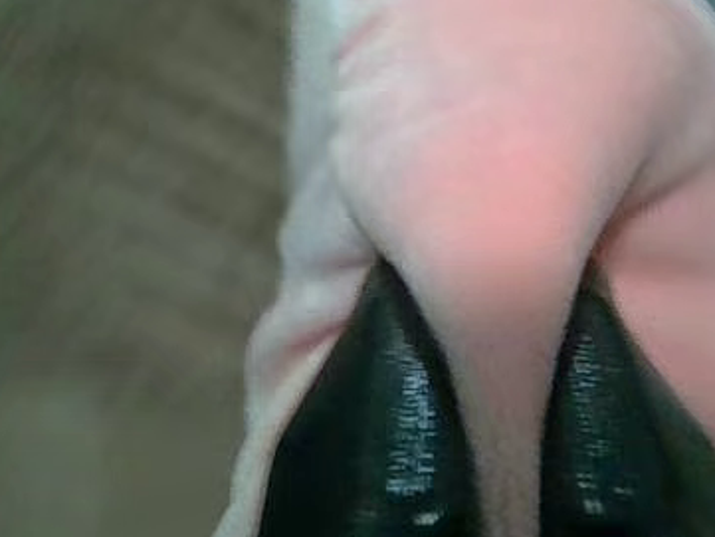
Of the pair point 432,351 and point 20,482, the one farther out is point 20,482.
Point 155,244 lies at a distance from point 432,351 of about 39 centimeters.
Depth comparison of point 680,337 and point 428,504: the farther is point 680,337.
distance from point 577,436 to point 456,413 is roughly 1 centimeter
